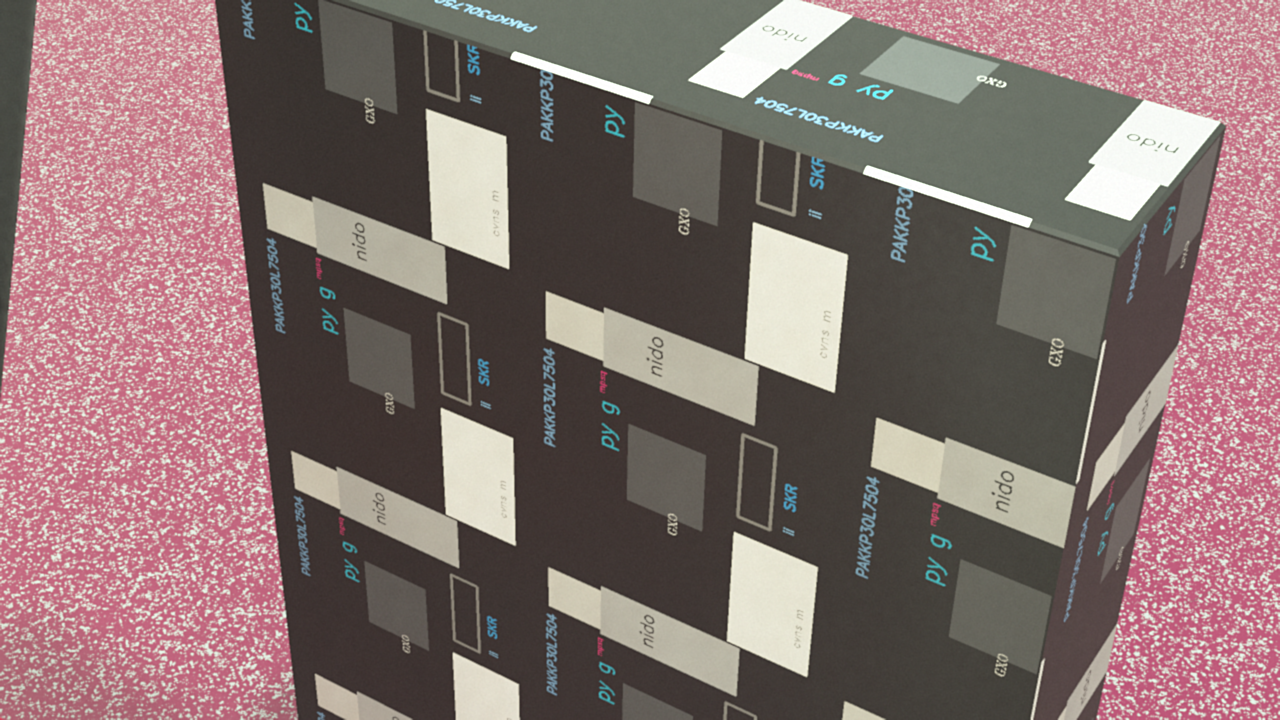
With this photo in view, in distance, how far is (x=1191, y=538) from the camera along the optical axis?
70.4 cm

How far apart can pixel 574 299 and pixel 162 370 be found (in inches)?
15.41

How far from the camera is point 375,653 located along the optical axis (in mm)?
527

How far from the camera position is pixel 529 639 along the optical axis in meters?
0.487

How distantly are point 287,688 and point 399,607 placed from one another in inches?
5.61

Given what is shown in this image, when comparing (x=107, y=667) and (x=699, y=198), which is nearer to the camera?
(x=699, y=198)

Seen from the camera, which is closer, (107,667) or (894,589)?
(894,589)

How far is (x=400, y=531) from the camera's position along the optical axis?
1.621 feet

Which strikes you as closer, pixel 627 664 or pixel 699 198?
pixel 699 198

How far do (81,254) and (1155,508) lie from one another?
44.4cm

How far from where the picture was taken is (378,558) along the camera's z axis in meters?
0.505

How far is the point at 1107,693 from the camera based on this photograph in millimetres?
642

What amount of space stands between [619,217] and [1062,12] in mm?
690

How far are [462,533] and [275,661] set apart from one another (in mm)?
190

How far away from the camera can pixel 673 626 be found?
1.493ft

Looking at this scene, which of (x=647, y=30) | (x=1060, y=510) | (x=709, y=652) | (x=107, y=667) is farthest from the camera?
(x=107, y=667)

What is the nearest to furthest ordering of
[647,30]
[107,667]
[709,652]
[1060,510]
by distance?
[1060,510] < [647,30] < [709,652] < [107,667]

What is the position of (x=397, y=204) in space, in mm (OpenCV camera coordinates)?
(-53, -34, 435)

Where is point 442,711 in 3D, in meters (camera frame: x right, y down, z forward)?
(-0.052, 0.092, 0.523)

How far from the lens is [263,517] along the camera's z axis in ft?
2.308

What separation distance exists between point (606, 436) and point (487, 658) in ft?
0.303

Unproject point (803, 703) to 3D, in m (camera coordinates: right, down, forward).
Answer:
(0.036, 0.076, 0.444)

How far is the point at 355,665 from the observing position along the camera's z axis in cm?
53.5
